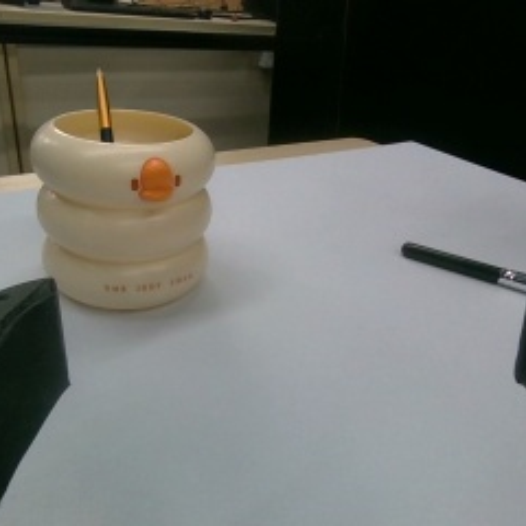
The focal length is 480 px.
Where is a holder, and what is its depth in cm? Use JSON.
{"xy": [121, 207], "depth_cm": 24.5}
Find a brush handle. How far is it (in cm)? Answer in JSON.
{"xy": [463, 264], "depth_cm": 36.2}
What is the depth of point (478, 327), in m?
0.30
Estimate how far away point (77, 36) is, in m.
1.03
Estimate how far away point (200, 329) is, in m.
0.28
